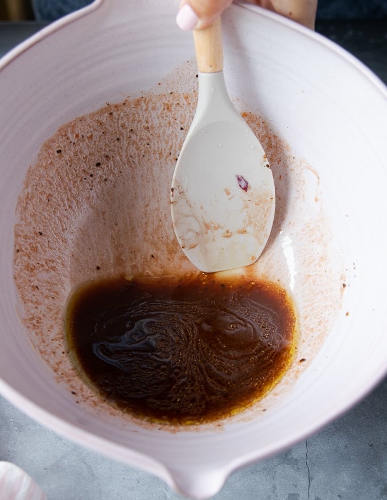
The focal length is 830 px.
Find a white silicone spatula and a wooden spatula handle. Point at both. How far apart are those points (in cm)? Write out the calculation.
White silicone spatula: pixel (220, 174), depth ≈ 54.3 cm
Wooden spatula handle: pixel (209, 48), depth ≈ 49.3 cm
Offset across the image ≈ 7.1 cm
Depth offset = 54.3 − 49.3 = 5.0 cm
Straight-line distance = √(offset across the image² + depth offset²) = √(7.1² + 5.0²) = 8.7 cm
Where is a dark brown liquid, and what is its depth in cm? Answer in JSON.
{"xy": [180, 344], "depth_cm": 51.5}
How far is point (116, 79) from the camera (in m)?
0.536
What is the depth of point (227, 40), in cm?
51.3
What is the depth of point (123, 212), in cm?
56.8
